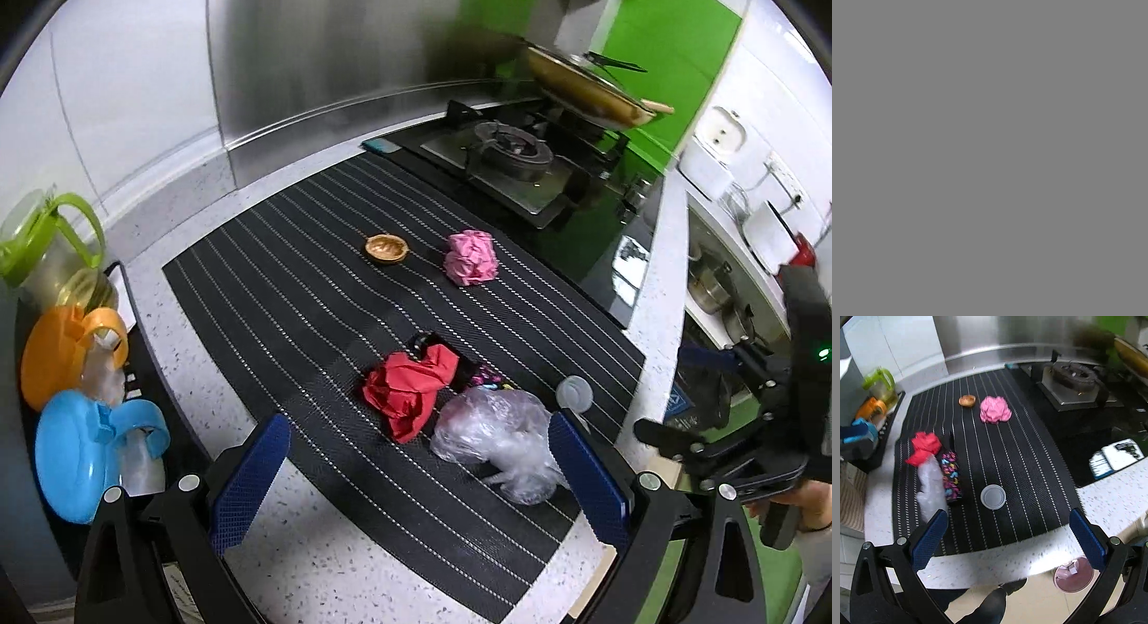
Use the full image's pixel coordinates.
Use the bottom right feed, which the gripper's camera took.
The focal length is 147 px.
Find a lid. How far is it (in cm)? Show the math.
Pixel: (993, 497)
Edges: (984, 488), (1002, 506)
Span in pixels = sqrt((1002 - 984)^2 + (506 - 488)^2) = 25 px
True span: about 3.3 cm
Distance = focal length * true span / span in pixels = 147 * 3.3 / 25 = 19.4 cm
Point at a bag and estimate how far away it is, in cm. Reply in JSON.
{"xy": [931, 481], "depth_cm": 16.5}
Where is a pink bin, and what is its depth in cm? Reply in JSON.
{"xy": [1074, 576], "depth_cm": 59.8}
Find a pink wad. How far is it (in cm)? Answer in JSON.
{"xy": [995, 410], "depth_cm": 22.6}
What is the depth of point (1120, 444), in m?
0.214
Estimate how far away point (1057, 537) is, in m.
0.166
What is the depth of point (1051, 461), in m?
0.213
